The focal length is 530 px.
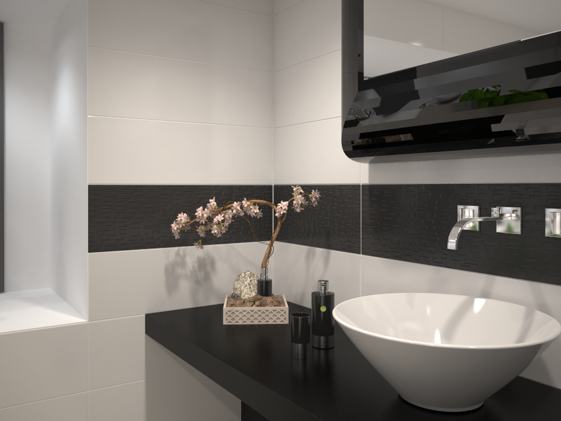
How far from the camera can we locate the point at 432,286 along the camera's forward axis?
71.2 inches

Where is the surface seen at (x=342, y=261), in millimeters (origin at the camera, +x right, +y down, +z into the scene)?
(257, 211, 2200)

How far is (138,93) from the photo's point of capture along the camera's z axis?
7.32 ft

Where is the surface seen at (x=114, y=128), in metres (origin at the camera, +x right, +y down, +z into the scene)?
(-0.69, -0.34, 2.18)

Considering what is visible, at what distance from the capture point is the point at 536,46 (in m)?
1.21

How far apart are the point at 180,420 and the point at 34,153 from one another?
1564 mm

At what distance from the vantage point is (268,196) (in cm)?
261

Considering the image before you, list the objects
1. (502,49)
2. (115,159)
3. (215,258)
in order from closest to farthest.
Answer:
(502,49) < (115,159) < (215,258)

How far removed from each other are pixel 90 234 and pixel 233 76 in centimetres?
97

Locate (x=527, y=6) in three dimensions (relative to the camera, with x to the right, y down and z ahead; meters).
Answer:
(0.57, -0.47, 1.21)

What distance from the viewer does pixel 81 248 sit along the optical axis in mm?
2231

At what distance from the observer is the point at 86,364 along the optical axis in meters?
2.16

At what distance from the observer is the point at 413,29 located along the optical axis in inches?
59.2

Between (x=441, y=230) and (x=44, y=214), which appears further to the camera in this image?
(x=44, y=214)

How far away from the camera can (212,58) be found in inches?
95.1

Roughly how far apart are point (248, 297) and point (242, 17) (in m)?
1.32

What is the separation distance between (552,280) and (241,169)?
4.81 ft

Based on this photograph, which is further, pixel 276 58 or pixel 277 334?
pixel 276 58

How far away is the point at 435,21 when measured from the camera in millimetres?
1435

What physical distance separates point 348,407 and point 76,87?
1.75m

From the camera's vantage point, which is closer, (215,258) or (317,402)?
(317,402)

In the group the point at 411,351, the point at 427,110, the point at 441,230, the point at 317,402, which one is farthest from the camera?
the point at 441,230

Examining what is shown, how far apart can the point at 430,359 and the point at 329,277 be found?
1.12 metres
